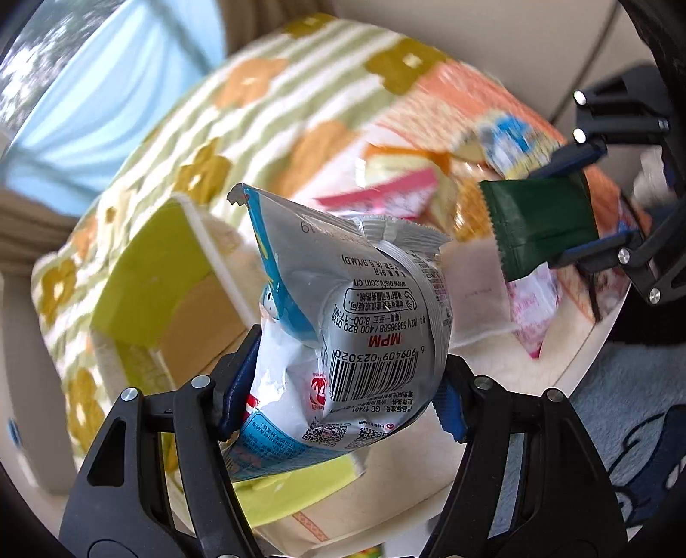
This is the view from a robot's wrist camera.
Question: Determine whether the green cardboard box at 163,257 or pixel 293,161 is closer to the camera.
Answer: the green cardboard box at 163,257

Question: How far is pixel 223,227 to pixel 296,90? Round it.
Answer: approx. 62cm

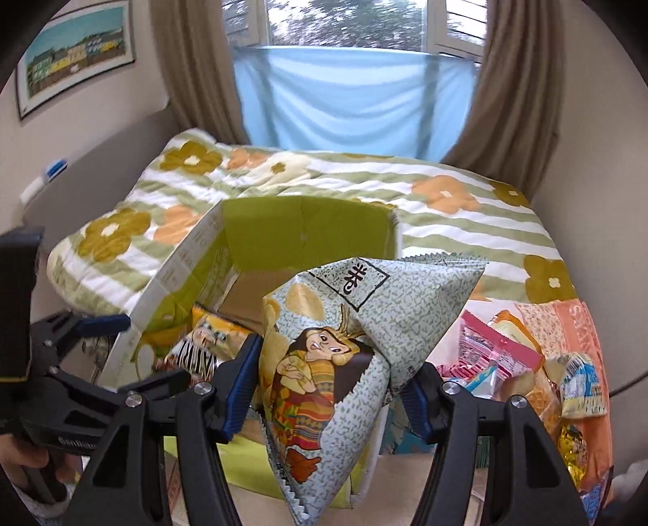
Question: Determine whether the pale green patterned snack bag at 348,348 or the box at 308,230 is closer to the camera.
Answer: the pale green patterned snack bag

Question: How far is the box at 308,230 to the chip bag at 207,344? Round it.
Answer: approx. 20cm

